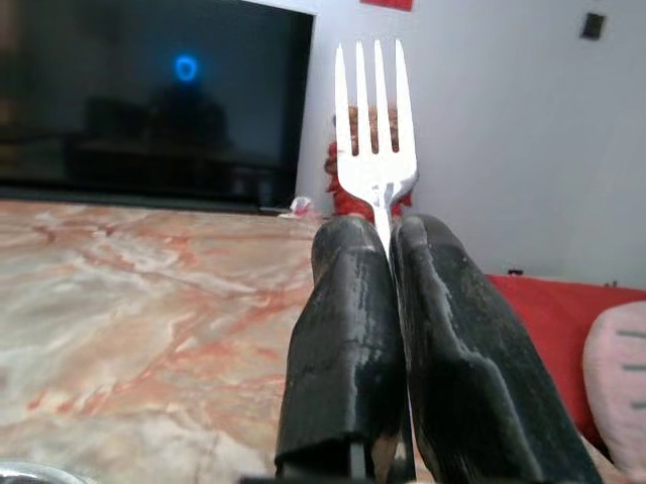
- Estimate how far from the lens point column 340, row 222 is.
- 9.4 cm
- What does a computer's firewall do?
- A firewall monitors network traffic and blocks connections that aren't allowed.
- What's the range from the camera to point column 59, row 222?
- 72.6 cm
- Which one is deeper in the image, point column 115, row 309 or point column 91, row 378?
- point column 115, row 309
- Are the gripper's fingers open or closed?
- The gripper's fingers are closed around the utensil between them.
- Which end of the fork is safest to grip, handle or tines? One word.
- Handle
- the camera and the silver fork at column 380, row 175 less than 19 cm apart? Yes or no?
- yes
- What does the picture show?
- A black gripper holds a silver fork upright over a marble-patterned surface, with a dark screen and a pale wall behind.
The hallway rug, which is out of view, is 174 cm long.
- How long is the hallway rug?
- The hallway rug is 174 cm long.
